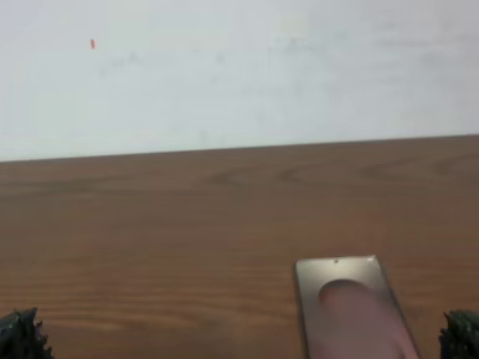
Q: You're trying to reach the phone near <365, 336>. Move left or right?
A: right
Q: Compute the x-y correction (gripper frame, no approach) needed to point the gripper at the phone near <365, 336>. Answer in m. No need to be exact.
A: 0.10 metres right; 0.15 metres down
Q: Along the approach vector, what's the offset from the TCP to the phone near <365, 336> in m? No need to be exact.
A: 0.15 metres
